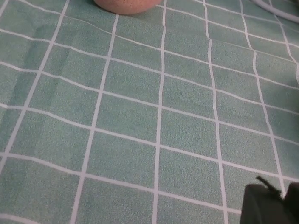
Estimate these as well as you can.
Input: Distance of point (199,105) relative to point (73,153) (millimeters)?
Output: 117 mm
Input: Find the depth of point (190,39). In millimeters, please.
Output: 363 mm
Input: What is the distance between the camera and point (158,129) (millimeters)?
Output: 269 mm
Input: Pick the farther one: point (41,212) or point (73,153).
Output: Point (73,153)
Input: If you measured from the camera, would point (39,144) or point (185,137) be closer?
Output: Point (39,144)
